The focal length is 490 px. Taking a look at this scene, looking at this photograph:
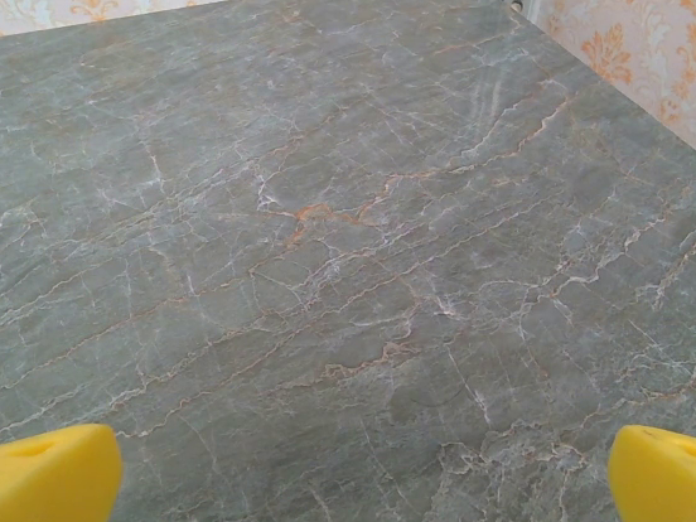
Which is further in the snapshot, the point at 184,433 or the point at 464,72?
the point at 464,72

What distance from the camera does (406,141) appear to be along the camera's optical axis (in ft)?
0.876

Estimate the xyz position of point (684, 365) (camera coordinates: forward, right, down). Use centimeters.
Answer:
(17.4, 12.3, 3.8)

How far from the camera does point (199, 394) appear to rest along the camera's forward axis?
17.6 centimetres

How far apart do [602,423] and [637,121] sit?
0.189m

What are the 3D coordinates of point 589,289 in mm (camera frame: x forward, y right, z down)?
(198, 99, 12)

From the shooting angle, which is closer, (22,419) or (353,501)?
(353,501)

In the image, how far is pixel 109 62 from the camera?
0.337m

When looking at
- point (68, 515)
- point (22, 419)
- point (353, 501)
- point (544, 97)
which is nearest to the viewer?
point (68, 515)

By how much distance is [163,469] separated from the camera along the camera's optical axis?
0.523ft

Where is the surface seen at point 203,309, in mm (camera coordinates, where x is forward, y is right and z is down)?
(200, -58, 20)

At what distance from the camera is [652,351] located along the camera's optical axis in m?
0.179

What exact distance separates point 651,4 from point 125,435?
0.395 metres

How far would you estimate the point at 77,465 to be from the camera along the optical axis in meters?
0.083

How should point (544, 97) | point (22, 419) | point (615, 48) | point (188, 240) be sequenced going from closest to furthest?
point (22, 419), point (188, 240), point (544, 97), point (615, 48)

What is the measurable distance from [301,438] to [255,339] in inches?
1.71

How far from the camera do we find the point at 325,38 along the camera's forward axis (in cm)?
34.9

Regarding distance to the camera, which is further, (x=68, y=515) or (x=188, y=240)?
(x=188, y=240)

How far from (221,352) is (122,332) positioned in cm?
4.2

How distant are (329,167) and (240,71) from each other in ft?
0.385

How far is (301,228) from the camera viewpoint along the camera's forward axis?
0.746 feet

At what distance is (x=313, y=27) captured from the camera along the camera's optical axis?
36.2cm

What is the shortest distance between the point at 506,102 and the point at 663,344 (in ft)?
0.549
